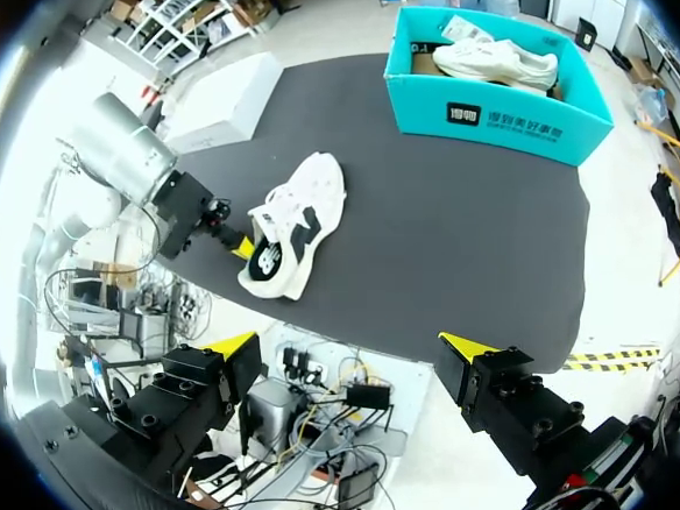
Give me the direct distance from point (432,437) to point (175,328).
1. 1255 mm 2. 3161 mm 3. 1992 mm
=> 3. 1992 mm
Who's closer to the camera, point (529,354) or point (214,362)?
1. point (529,354) 2. point (214,362)
=> 2. point (214,362)
What's the camera's distance to point (266,312)?
1. 318 mm 2. 488 mm
=> 2. 488 mm
Point (214,362) and point (529,354): distance?
1. 133 mm 2. 451 mm 3. 244 mm 4. 72 mm
=> 2. 451 mm
Distance of point (436,163) from the lens?
1. 663 mm 2. 254 mm 3. 410 mm
=> 3. 410 mm
How far does point (436,163) sit from point (266,312)?
1. 228 mm 2. 446 mm
=> 2. 446 mm
